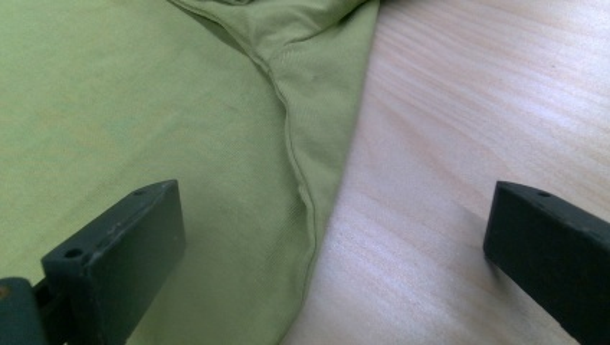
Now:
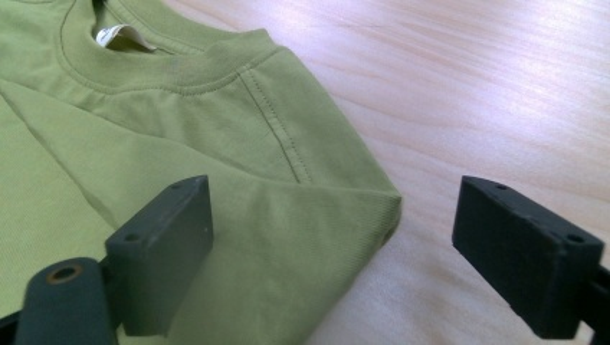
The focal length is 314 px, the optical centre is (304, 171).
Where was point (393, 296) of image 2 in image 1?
[485, 108]
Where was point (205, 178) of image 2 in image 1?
on the gripper
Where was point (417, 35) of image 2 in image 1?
out of view
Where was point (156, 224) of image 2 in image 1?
on the gripper
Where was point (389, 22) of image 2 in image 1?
out of view
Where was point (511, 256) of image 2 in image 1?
on the gripper
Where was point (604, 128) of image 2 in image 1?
out of view
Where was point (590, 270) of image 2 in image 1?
on the gripper
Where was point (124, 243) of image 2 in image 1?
on the gripper
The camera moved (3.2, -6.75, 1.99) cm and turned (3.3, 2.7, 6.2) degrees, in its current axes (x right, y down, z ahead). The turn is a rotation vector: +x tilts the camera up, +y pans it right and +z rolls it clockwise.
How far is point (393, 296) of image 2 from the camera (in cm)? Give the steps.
In image 1: (485, 108)
Lens distortion: small
With the camera's turn undone = (485, 108) rotated by (-3.3, -2.7, -6.2) degrees = (457, 110)
Shift in y = 110 - 296 = -186 px
Pixels from centre = 110 - 171 = -61 px
Depth = (focal length × move down - pixels from centre × move ahead) / shift = (314 × (-6.75) - (-61) × 1.99) / (-186) = (-2119.5 - (-121.39)) / (-186) = -1998.11 / (-186) = 10.7 cm
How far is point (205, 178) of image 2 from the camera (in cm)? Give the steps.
In image 1: it moves with the camera, so can't triangulate
Depth by eye ≈ 9.2 cm
